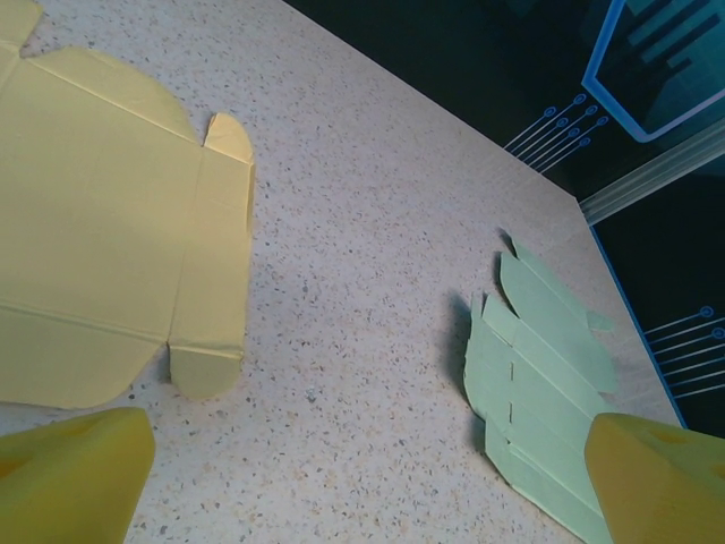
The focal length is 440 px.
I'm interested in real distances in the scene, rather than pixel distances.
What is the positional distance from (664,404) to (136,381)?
2.323ft

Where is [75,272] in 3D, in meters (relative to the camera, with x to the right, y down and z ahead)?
(-0.136, 0.001, 0.207)

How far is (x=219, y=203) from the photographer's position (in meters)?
0.281

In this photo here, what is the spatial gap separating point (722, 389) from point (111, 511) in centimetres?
83.3

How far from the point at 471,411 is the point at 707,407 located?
1.803ft

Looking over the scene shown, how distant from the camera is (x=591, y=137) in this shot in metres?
0.713

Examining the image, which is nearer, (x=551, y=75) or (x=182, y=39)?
(x=182, y=39)

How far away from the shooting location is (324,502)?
233 millimetres

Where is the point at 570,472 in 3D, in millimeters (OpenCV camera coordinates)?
(189, 182, 397)

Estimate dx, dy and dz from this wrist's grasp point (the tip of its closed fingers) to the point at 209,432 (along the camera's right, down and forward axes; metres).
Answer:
(-0.076, 0.044, 0.120)

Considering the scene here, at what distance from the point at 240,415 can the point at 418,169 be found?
1.109 ft

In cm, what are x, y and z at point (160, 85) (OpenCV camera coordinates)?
(-13.6, -12.5, 29.5)

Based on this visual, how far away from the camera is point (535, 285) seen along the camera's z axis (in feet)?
1.760

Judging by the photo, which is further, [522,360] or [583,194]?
[583,194]

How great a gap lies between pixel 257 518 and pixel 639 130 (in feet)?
2.596

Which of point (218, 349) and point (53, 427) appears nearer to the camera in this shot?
point (53, 427)

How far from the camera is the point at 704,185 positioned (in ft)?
2.416

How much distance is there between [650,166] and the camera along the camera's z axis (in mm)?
779

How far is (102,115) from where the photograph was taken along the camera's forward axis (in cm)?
25.4

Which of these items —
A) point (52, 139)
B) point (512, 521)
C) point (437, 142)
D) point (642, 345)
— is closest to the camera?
point (52, 139)

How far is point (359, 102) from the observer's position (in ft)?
1.533

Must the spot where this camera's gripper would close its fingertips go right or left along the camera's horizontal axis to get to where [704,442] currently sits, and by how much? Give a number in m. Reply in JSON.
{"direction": "right", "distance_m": 0.057}

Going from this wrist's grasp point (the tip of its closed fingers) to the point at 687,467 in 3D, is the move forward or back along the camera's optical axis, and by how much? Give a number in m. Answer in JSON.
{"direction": "back", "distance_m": 0.027}

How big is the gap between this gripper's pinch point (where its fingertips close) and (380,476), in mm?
193

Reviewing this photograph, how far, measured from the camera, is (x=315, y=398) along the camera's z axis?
0.261 metres

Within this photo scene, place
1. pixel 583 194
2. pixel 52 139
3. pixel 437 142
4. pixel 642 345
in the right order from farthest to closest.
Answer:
pixel 583 194
pixel 642 345
pixel 437 142
pixel 52 139

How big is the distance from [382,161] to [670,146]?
0.610 meters
